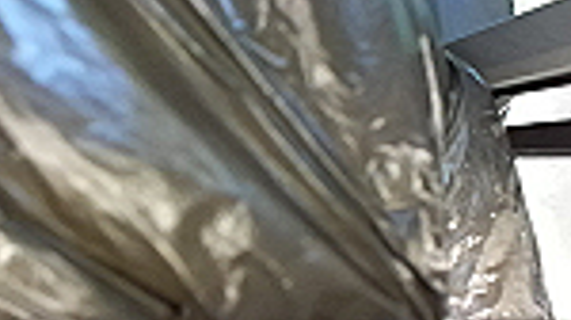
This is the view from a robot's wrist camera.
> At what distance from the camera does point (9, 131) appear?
Approximately 81 millimeters
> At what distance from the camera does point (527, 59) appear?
Approximately 184 millimeters
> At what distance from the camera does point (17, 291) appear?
Approximately 82 millimeters
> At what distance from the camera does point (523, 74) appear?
Approximately 188 millimeters
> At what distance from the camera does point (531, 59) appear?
Approximately 184 millimeters
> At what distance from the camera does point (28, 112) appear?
Approximately 82 millimeters
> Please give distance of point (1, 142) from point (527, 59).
Approximately 224 millimeters
